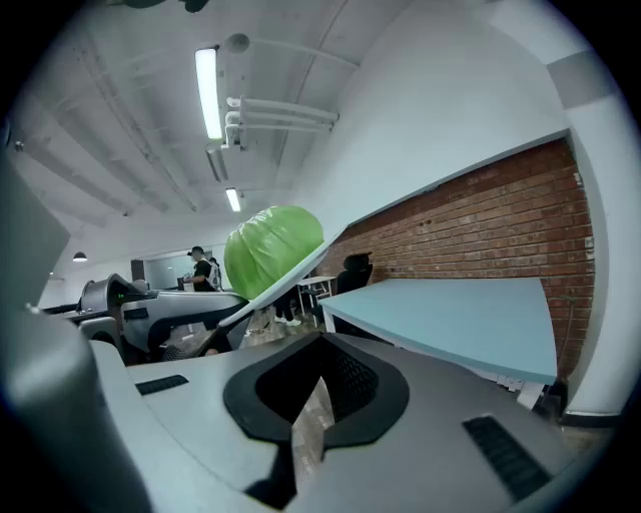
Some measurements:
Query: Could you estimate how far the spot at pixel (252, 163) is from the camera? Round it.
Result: Around 206 centimeters.
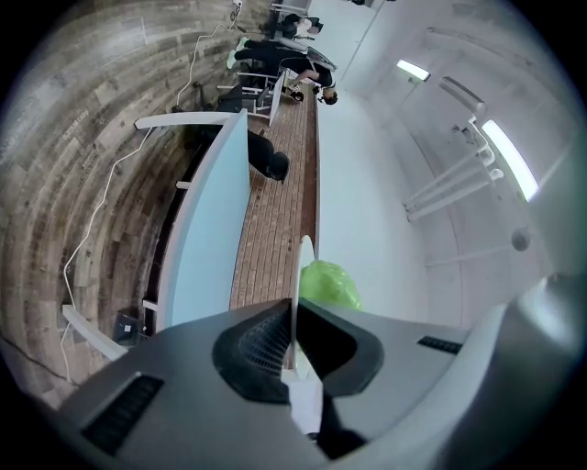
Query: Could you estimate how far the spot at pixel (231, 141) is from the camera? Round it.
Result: Around 51 centimeters.
